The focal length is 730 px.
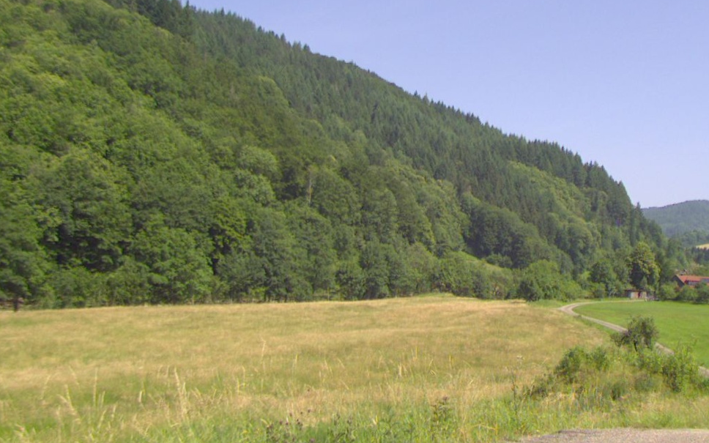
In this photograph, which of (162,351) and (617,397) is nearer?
(617,397)

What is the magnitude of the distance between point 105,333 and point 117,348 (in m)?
11.0

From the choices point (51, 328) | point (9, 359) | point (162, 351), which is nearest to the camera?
point (9, 359)

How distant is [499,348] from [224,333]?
30.0 meters

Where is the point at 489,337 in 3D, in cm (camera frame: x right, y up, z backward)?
(1489, -1222, -7822)

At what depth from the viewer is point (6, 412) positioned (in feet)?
123

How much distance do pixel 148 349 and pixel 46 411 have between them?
28313 mm

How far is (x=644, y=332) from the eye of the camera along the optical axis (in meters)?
72.4

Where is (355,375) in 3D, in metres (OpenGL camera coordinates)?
(0.13, -11.01, -53.79)

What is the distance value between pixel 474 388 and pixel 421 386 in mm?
3917

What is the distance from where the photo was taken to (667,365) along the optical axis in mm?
40039

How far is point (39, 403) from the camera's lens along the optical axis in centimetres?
3906

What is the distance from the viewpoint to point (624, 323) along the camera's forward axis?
7426 centimetres

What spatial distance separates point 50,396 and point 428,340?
41.4 meters

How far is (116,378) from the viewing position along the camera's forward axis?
156ft

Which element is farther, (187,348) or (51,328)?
(51,328)

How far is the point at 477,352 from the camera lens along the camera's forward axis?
70.1 metres

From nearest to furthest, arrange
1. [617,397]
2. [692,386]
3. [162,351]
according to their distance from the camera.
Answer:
1. [617,397]
2. [692,386]
3. [162,351]

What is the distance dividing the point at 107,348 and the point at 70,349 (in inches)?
121

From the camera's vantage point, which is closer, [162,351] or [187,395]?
[187,395]

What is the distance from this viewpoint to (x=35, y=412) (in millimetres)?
37366

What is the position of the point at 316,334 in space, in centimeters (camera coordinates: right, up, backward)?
(-402, -1195, -7908)

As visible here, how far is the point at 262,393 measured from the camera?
45593mm
